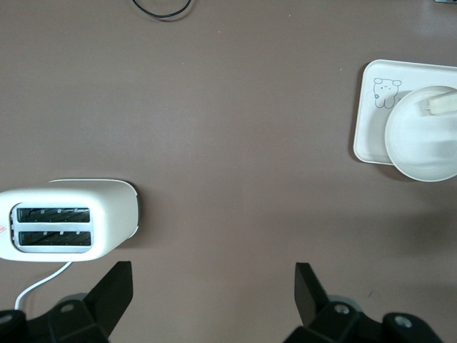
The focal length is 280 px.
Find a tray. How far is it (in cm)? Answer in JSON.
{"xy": [388, 80], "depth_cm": 59.8}
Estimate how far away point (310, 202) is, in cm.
62.6
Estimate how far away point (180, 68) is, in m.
0.608
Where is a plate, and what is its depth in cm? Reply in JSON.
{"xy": [421, 138], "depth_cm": 60.6}
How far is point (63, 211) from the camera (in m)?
0.528
